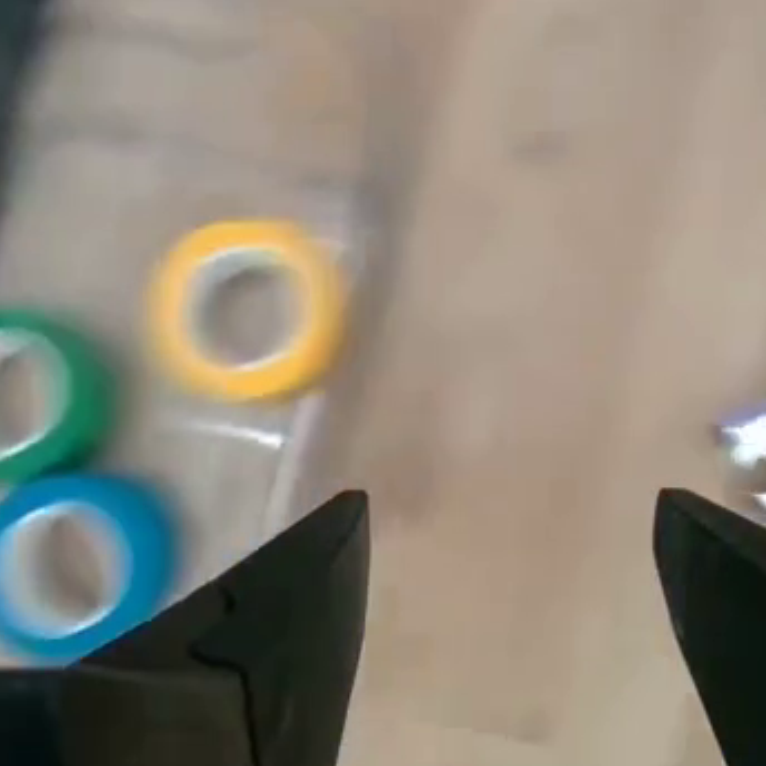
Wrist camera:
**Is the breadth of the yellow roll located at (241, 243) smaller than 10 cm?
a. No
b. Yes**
b

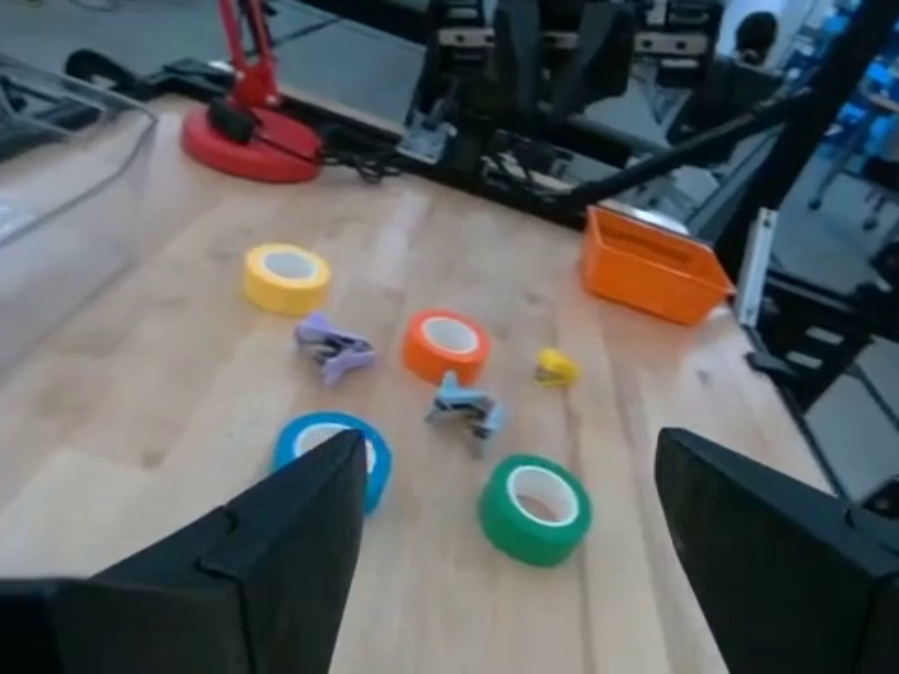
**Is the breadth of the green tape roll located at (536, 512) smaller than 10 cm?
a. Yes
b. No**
a

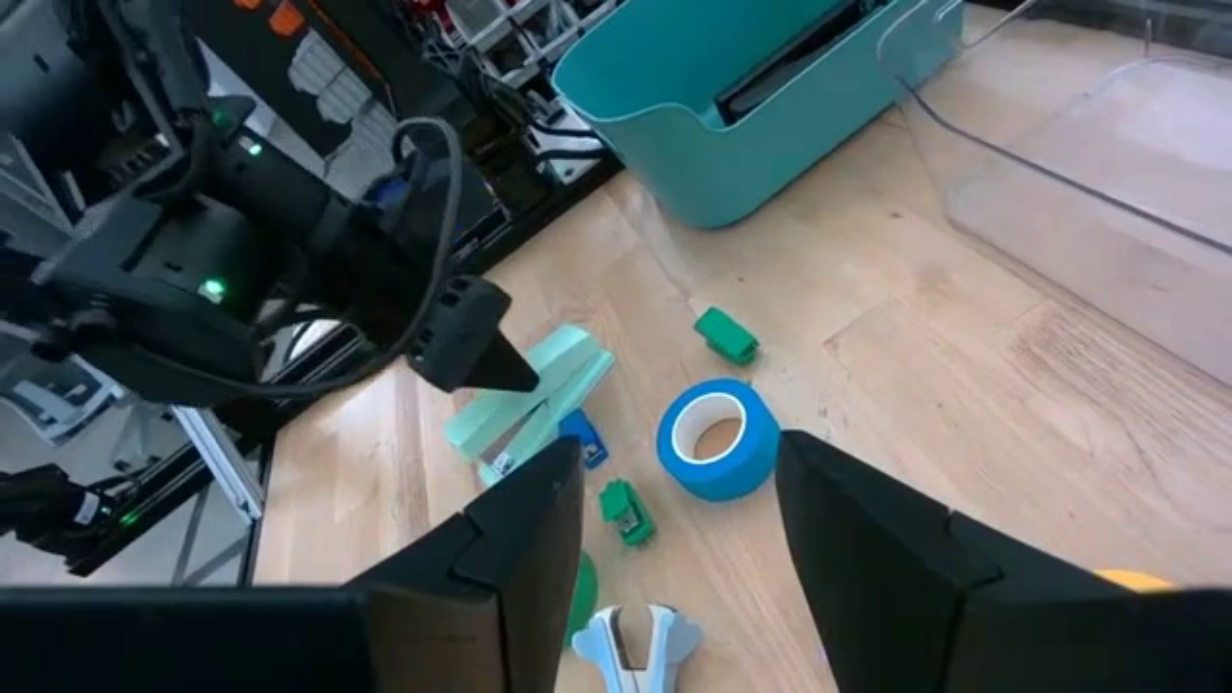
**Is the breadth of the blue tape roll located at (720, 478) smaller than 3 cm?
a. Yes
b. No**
b

